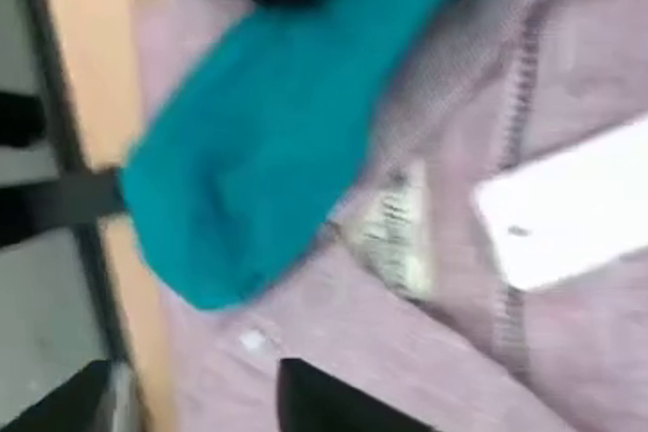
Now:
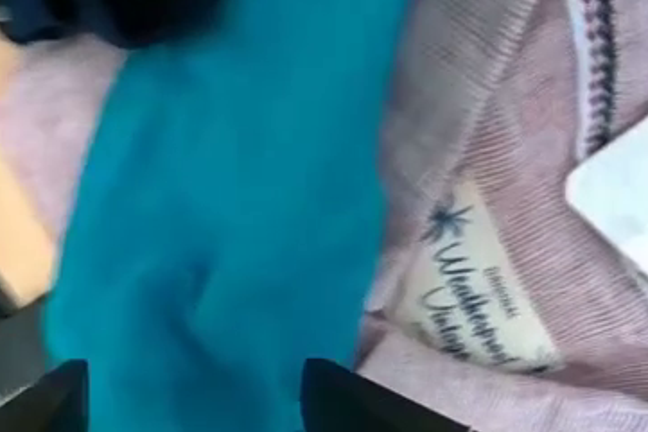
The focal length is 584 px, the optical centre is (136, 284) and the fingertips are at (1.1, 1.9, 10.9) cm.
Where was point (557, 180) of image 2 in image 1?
[470, 183]
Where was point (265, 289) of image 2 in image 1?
[274, 177]
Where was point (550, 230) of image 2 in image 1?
[455, 213]
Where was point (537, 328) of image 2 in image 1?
[426, 274]
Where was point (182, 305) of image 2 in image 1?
[217, 172]
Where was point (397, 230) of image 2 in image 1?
[366, 176]
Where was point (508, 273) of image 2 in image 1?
[425, 231]
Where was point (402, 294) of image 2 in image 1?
[352, 218]
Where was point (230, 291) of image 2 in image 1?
[252, 177]
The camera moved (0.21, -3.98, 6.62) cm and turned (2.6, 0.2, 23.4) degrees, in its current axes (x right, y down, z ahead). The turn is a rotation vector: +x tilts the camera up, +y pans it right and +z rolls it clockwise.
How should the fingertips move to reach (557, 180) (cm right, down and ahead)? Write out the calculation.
In image 1: (470, 183)
Lens distortion: small
With the camera's turn undone = (470, 183) rotated by (-2.6, -0.2, -23.4) degrees = (402, 88)
Parallax in x = 402 - 557 = -155 px
Pixels from centre = 402 - 136 = 266 px
Depth = (focal length × move right - pixels from centre × move ahead) / parallax = (584 × 0.21 - 266 × 6.62) / (-155) = (122.64 - 1760.92) / (-155) = -1638.28 / (-155) = 10.6 cm
Right of the camera = (x - centre x) × depth / focal length = (557 - 136) × 10.6 / 584 = 7.6 cm
Down from the camera = (y - centre y) × depth / focal length = (180 - 284) × 10.6 / 584 = -1.9 cm
Offset = (right, down, depth) - fingertips = (7.6, -1.9, 10.6) - (1.1, 1.9, 10.9) = (6.5, -3.8, -0.3) cm
Between the fingers? no
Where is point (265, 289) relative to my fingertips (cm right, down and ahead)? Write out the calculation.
In image 1: (274, 177)
Lens distortion: small
With the camera's turn undone = (274, 177) rotated by (-2.6, -0.2, -23.4) degrees = (223, 159)
Parallax in y = 159 - 289 = -130 px
Pixels from centre = 159 - 284 = -125 px
Depth = (focal length × move down - pixels from centre × move ahead) / parallax = (584 × (-3.98) - (-125) × 6.62) / (-130) = (-2324.32 - (-827.5)) / (-130) = -1496.82 / (-130) = 11.5 cm
Right of the camera = (x - centre x) × depth / focal length = (265 - 136) × 11.5 / 584 = 2.5 cm
Down from the camera = (y - centre y) × depth / focal length = (289 - 284) × 11.5 / 584 = 0.1 cm
Offset = (right, down, depth) - fingertips = (2.5, 0.1, 11.5) - (1.1, 1.9, 10.9) = (1.4, -1.8, 0.6) cm
Between the fingers? maybe
